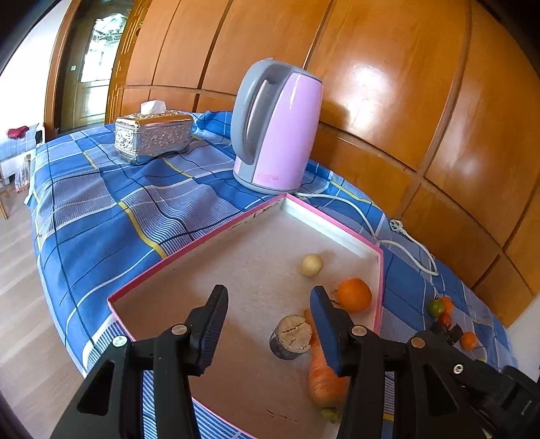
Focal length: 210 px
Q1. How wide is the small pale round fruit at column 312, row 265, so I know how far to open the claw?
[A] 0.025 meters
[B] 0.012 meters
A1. [A]

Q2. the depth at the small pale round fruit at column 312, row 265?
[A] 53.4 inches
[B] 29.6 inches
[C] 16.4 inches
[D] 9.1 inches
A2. [D]

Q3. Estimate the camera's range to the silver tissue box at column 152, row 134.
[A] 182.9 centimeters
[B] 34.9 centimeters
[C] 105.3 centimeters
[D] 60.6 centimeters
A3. [B]

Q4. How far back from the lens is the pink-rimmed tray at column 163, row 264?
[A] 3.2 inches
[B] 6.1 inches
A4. [B]

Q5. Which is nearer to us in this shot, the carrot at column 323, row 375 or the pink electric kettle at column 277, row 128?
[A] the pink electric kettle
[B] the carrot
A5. [B]

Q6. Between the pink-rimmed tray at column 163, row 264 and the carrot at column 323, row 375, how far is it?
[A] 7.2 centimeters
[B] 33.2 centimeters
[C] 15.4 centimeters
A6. [C]

